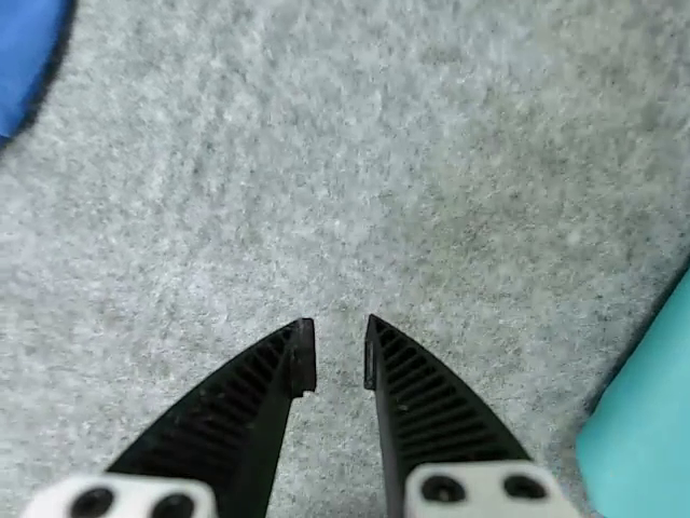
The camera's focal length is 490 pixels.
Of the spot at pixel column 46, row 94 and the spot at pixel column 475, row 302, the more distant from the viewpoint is the spot at pixel column 475, row 302.
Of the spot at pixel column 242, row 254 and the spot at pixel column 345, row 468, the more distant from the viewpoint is the spot at pixel column 345, row 468.
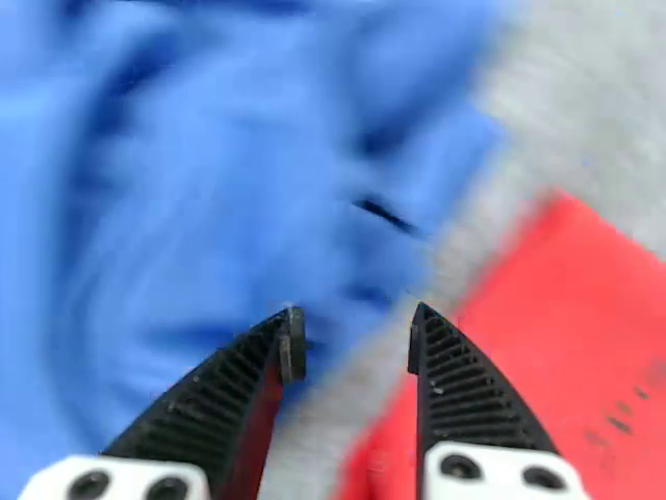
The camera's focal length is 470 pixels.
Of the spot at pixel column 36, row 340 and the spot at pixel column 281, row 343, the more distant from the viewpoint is the spot at pixel column 36, row 340.
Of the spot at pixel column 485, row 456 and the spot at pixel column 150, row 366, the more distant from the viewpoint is the spot at pixel column 150, row 366.
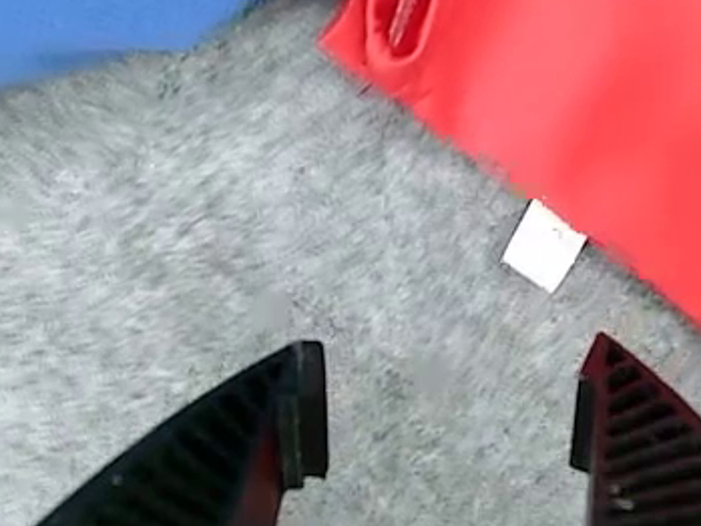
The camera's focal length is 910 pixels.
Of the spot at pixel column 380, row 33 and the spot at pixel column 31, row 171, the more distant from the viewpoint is the spot at pixel column 31, row 171.
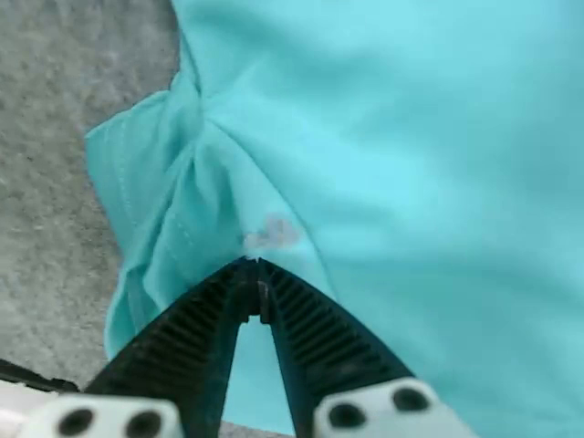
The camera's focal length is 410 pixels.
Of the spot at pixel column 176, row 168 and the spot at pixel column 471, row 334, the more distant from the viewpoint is the spot at pixel column 471, row 334.
